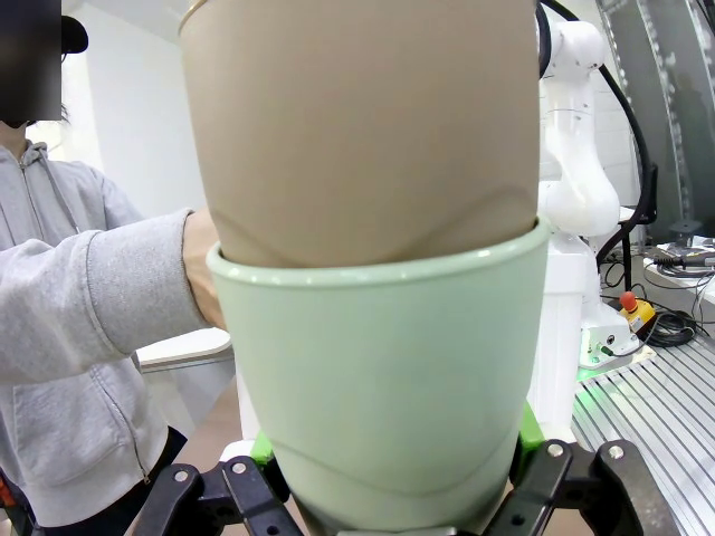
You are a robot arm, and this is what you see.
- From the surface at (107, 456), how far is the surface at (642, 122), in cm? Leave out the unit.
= 401.6
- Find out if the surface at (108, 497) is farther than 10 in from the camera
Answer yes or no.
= Yes.
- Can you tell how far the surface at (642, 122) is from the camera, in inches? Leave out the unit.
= 109.1
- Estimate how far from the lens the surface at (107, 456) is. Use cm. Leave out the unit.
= 49.3
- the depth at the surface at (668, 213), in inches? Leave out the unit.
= 111.7
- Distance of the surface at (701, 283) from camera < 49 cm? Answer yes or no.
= No.
